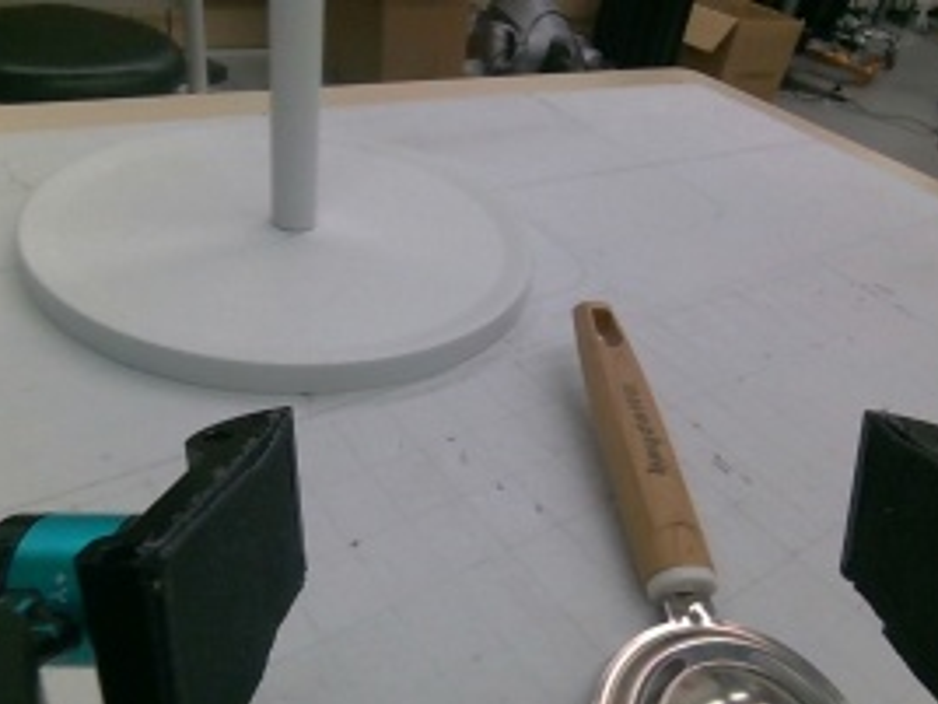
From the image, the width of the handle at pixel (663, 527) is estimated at 1.9 cm.
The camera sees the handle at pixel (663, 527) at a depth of 21.6 cm.
